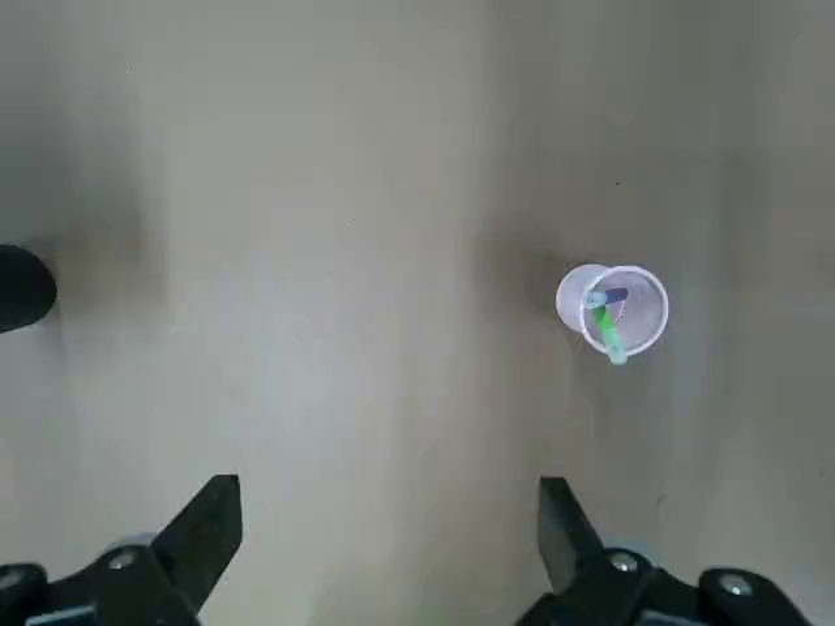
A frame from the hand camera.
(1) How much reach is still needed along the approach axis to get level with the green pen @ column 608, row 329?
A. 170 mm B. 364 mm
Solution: B
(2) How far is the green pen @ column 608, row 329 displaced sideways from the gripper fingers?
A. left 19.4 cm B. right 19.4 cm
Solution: B
